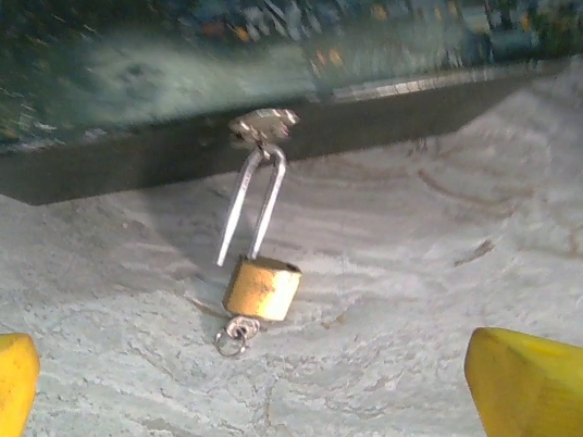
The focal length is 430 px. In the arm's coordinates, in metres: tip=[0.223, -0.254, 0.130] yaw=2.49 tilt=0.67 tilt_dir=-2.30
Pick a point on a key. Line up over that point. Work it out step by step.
Key: at (234, 333)
Going straight down, the gripper lands at: (234, 321)
Error right in the picture ~ 0.000 m
Error up in the picture ~ -0.005 m
Picture right, in the arm's axes = (cos(yaw), sin(yaw)) = (cos(2.49), sin(2.49)) = (-0.795, 0.606)
Picture up, in the arm's axes = (-sin(yaw), cos(yaw)) = (-0.606, -0.795)
Move = error right * picture right + error up * picture up = 0.000 * (-0.795, 0.606) + (-0.005) * (-0.606, -0.795) = (0.003, 0.004) m
Goal = tip + move = (0.223, -0.254) + (0.003, 0.004) = (0.226, -0.250) m
Distance to move = sqrt(0.003**2 + 0.004**2) = 0.005 m
Lined up before moving (within 0.02 m)? 0.005 < 0.02, so yes
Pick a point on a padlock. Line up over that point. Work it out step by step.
Padlock: at (261, 286)
Going straight down, the gripper lands at: (234, 321)
Error right in the picture ~ 0.011 m
Error up in the picture ~ 0.016 m
Picture right, in the arm's axes = (cos(yaw), sin(yaw)) = (cos(2.49), sin(2.49)) = (-0.795, 0.606)
Picture up, in the arm's axes = (-sin(yaw), cos(yaw)) = (-0.606, -0.795)
Move = error right * picture right + error up * picture up = 0.011 * (-0.795, 0.606) + 0.016 * (-0.606, -0.795) = (-0.018, -0.006) m
Goal = tip + move = (0.223, -0.254) + (-0.018, -0.006) = (0.205, -0.260) m
Distance to move = sqrt((-0.018)**2 + (-0.006)**2) = 0.019 m
Lined up before moving (within 0.02 m)? 0.019 < 0.02, so yes
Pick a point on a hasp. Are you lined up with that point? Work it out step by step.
Hasp: at (263, 125)
Going straight down, the gripper lands at: (234, 321)
Error right in the picture ~ 0.008 m
Error up in the picture ~ 0.069 m
Picture right, in the arm's axes = (cos(yaw), sin(yaw)) = (cos(2.49), sin(2.49)) = (-0.795, 0.606)
Picture up, in the arm's axes = (-sin(yaw), cos(yaw)) = (-0.606, -0.795)
Move = error right * picture right + error up * picture up = 0.008 * (-0.795, 0.606) + 0.069 * (-0.606, -0.795) = (-0.048, -0.050) m
Goal = tip + move = (0.223, -0.254) + (-0.048, -0.050) = (0.175, -0.304) m
Distance to move = sqrt((-0.048)**2 + (-0.050)**2) = 0.069 m
Lined up (within 0.02 m)? 0.069 >= 0.02, so no
